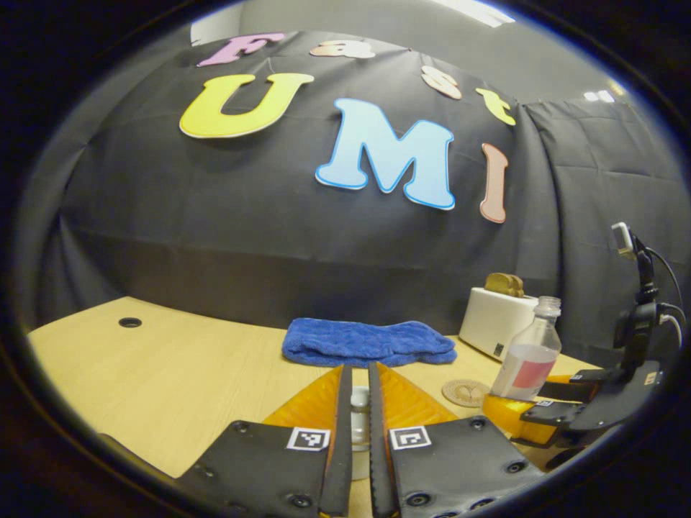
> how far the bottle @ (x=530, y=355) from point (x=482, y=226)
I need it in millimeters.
545 mm.
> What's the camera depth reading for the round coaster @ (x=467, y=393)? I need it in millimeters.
258 mm.
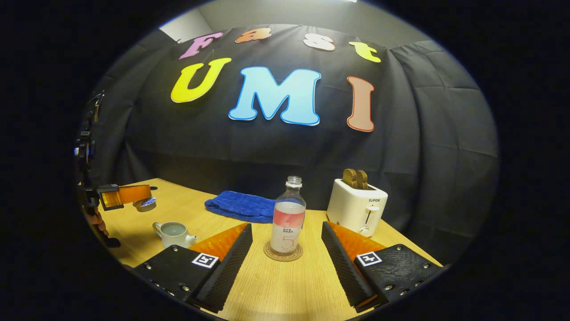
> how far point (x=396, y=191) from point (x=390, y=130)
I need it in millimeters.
314 mm.
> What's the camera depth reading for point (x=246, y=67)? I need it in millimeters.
460 mm.
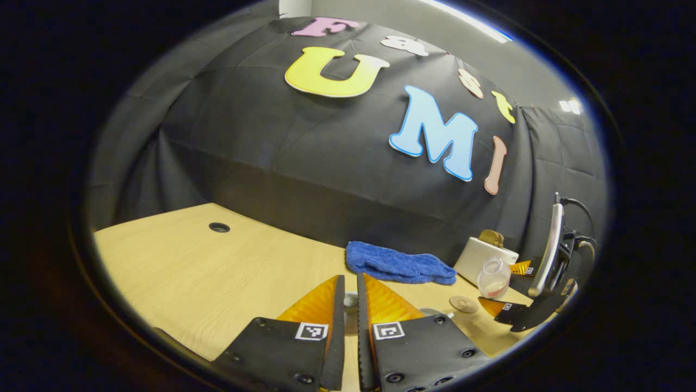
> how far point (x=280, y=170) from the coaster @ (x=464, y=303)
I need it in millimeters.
643 mm.
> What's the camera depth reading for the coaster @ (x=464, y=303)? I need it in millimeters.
280 mm.
